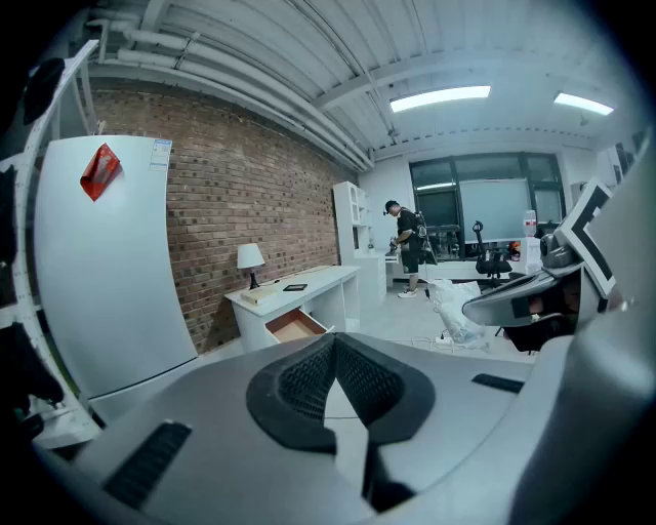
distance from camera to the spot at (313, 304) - 1.678 meters
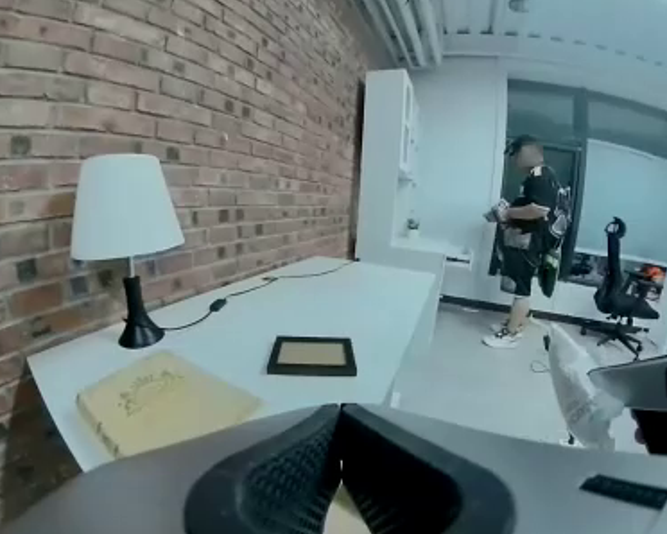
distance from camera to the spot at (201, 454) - 0.066 meters
